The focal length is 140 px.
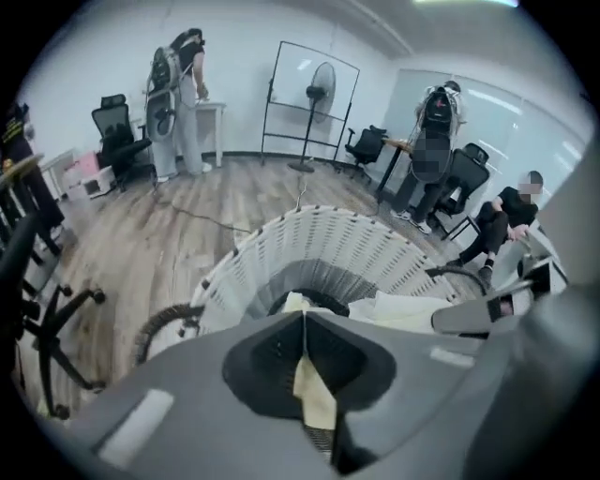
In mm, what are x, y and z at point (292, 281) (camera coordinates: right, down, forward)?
(-25, 112, 383)

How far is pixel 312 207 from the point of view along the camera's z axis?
0.25 m

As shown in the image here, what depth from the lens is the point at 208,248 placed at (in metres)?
0.61

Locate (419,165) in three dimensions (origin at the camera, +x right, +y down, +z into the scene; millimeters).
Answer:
(1040, -675, 946)

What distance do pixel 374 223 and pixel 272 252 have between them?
0.19 m

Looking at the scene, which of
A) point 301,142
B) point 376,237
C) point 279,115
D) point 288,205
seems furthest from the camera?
point 301,142

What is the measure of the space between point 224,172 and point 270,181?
54.9cm

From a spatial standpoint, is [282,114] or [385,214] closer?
[385,214]

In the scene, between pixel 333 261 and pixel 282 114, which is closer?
pixel 333 261

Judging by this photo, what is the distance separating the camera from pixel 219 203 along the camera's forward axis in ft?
2.96

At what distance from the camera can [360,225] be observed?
0.857 ft

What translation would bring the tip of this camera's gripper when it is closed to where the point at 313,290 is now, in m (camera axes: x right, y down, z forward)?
(0.027, 0.095, 0.306)

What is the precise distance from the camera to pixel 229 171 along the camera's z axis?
140.5 cm

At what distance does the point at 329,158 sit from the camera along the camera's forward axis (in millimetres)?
2573

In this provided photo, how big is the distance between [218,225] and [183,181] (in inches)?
36.14

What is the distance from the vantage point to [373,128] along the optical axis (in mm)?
2085

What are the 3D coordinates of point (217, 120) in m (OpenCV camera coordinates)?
(-0.915, -1.322, 1.120)

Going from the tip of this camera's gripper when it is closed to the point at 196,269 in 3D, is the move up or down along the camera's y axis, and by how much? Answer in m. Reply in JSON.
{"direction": "down", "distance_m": 0.069}

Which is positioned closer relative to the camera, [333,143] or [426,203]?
[426,203]

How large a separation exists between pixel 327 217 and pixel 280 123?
2.38 meters

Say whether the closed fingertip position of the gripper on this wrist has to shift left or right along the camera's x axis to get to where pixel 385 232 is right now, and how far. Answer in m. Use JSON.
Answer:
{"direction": "right", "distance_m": 0.147}

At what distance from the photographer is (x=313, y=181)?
1578mm

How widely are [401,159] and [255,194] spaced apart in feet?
8.11

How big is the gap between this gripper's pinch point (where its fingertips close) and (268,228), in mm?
129

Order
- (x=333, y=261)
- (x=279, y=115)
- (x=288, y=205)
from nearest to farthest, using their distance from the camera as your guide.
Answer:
(x=333, y=261), (x=288, y=205), (x=279, y=115)

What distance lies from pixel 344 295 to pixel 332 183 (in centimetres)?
159.0

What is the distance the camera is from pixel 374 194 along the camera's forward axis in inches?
69.39
